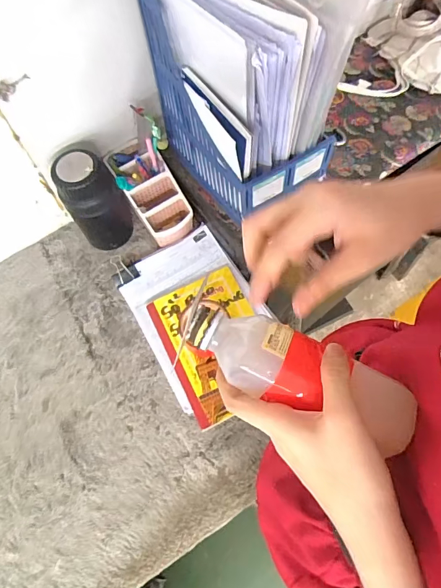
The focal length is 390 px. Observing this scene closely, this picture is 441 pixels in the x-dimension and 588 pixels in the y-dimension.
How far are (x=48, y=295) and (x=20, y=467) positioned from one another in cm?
30.4

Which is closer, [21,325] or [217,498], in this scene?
[217,498]

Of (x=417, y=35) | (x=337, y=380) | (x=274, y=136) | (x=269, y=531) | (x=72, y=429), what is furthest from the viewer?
(x=417, y=35)

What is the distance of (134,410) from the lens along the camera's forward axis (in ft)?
2.186

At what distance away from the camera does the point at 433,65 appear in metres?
0.771

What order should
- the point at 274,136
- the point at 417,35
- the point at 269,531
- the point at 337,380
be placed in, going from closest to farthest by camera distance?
the point at 337,380 → the point at 269,531 → the point at 274,136 → the point at 417,35

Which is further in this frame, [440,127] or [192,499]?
[440,127]

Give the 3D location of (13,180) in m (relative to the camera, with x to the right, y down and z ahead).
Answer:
(-0.366, -0.201, 0.695)

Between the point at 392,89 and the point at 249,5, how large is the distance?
19.65 inches

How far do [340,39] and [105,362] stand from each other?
597 mm

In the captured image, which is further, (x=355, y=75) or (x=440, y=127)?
(x=355, y=75)

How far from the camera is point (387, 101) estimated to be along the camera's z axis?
814mm

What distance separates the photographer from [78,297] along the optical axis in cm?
75.5

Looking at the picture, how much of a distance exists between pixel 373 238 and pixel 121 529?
1.885 feet

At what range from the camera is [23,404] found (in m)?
0.678

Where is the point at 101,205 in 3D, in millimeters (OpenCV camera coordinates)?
(-208, -154, 687)

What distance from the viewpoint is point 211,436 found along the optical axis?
644mm

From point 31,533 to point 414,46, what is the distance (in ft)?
3.723

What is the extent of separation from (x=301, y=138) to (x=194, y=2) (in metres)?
0.224

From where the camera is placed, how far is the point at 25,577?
22.47 inches

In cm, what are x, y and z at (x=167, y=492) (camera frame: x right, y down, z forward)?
(-8.2, 31.0, 61.2)

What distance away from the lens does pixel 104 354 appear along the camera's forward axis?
707 millimetres

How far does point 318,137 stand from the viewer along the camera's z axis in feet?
1.958
